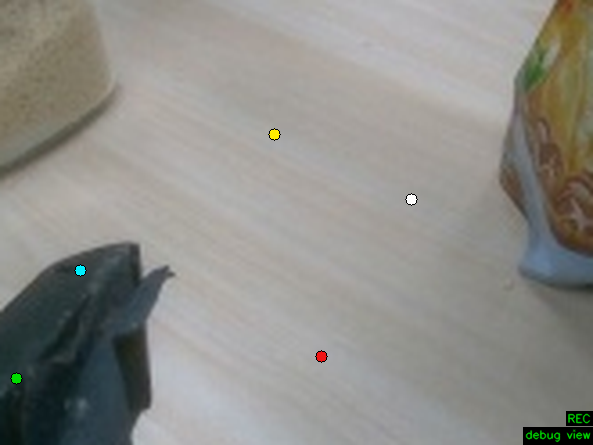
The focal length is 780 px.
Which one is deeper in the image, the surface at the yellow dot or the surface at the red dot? the surface at the yellow dot
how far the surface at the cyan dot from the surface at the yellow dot around 15.7 centimetres
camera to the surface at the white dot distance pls around 21.9 centimetres
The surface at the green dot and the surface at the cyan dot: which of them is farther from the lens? the surface at the cyan dot
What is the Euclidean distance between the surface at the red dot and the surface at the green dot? around 12.1 centimetres
